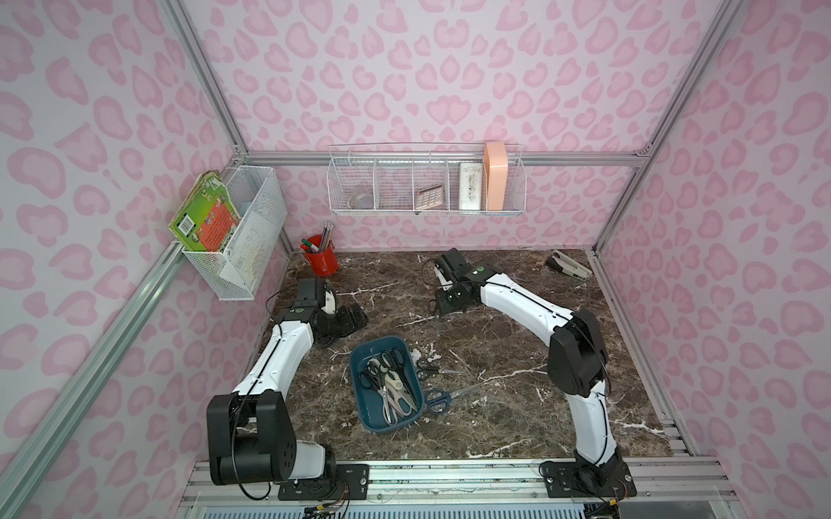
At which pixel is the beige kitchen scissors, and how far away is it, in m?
(389, 375), 0.900 m
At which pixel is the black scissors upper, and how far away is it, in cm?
(394, 359), 92.9 cm
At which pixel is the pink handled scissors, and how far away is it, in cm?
(403, 406), 85.7 cm
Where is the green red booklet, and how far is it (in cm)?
(204, 219), 72.9 cm
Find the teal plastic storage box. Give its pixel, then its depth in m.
(363, 349), 0.914 m
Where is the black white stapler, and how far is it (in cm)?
(558, 261), 116.5 cm
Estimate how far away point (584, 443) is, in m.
0.637
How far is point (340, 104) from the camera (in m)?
0.880
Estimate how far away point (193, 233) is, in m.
0.697
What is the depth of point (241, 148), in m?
0.924
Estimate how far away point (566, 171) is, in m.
1.031
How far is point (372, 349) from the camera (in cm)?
96.0
